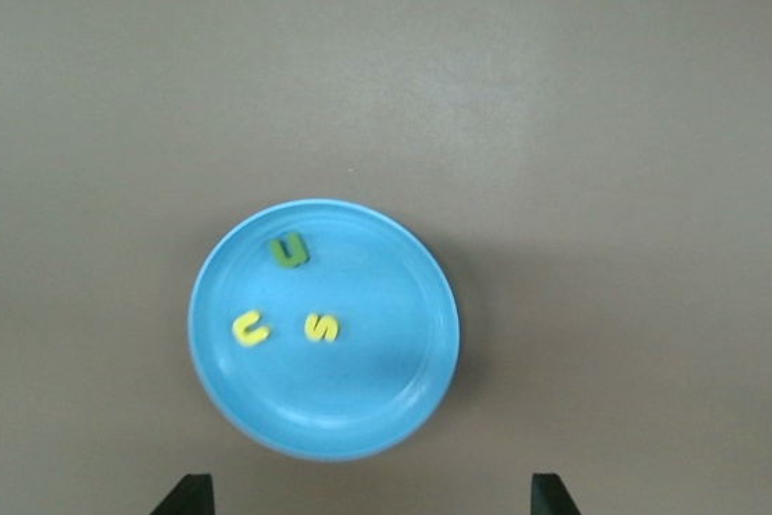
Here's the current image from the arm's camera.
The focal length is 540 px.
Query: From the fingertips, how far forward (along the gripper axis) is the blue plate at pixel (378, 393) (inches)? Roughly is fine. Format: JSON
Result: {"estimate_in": 10}
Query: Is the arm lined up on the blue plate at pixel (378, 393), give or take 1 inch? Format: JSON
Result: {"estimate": false}
